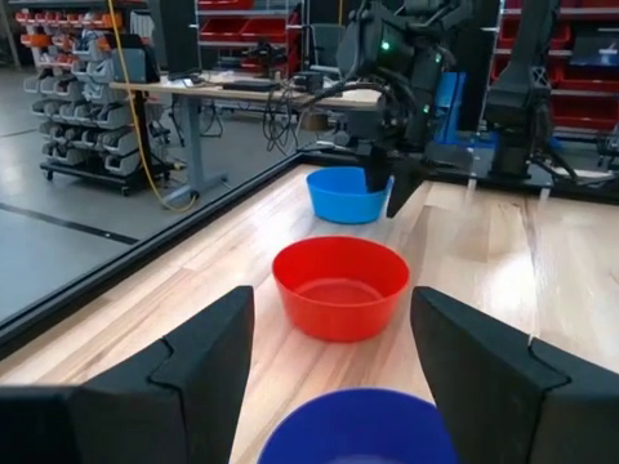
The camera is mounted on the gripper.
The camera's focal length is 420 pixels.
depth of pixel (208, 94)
Maybe 2.39 metres.
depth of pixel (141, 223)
Maybe 2.48 metres.
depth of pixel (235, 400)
Maybe 0.09 metres.
